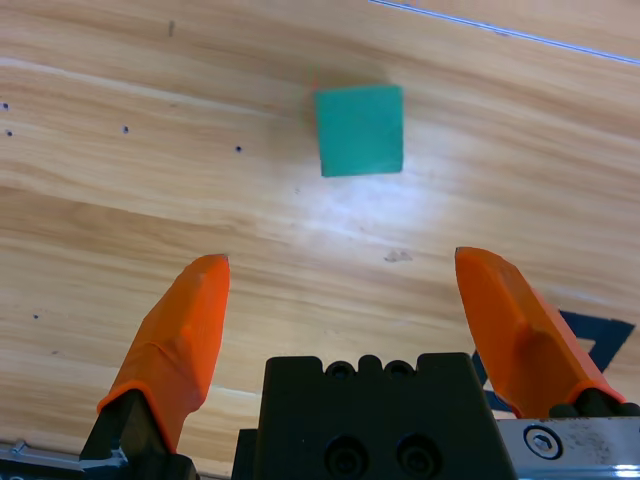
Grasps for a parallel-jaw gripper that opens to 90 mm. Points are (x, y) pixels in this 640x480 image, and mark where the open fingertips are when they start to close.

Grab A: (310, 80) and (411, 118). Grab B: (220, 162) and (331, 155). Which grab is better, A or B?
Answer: A

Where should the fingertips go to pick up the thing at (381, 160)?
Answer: [[299, 128], [416, 119]]

